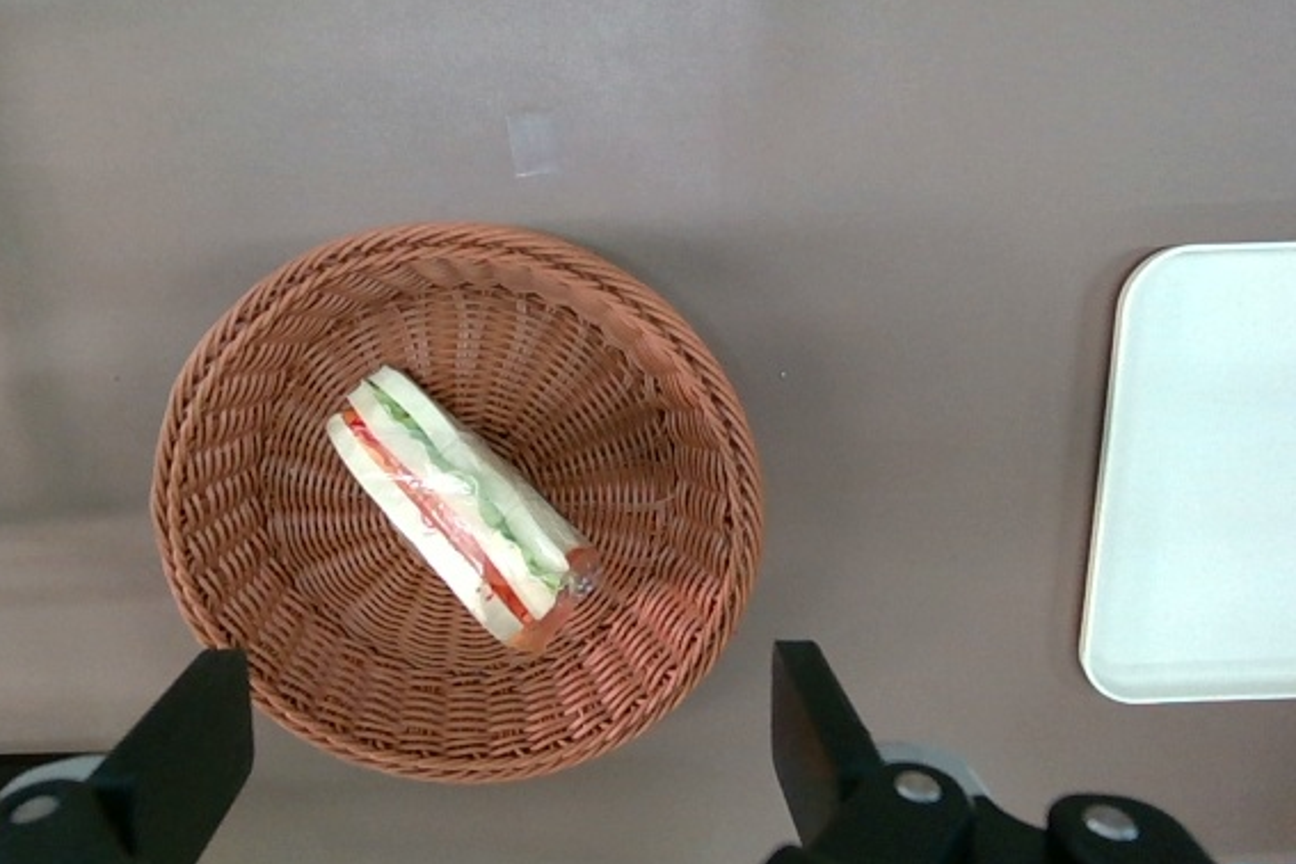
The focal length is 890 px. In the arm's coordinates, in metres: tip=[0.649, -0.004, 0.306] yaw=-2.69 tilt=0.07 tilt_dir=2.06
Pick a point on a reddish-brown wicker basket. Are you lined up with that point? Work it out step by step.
Reddish-brown wicker basket: at (542, 344)
Going straight down, the gripper lands at: (541, 300)
Offset right in the image ≈ 0.001 m
Offset up in the image ≈ -0.023 m
Image right, in the arm's axes = (cos(yaw), sin(yaw)) = (cos(-2.69), sin(-2.69)) = (-0.900, -0.436)
Image up, in the arm's axes = (-sin(yaw), cos(yaw)) = (0.436, -0.900)
Move = offset right · image right + offset up · image up = 0.001 · (-0.900, -0.436) + (-0.023) · (0.436, -0.900) = (-0.011, 0.020) m
Target = tip + move = (0.649, -0.004) + (-0.011, 0.020) = (0.638, 0.016) m
Distance to move = √((-0.011)² + 0.020²) = 0.023 m
Lined up (within 0.02 m)? 0.023 ≥ 0.02, so no
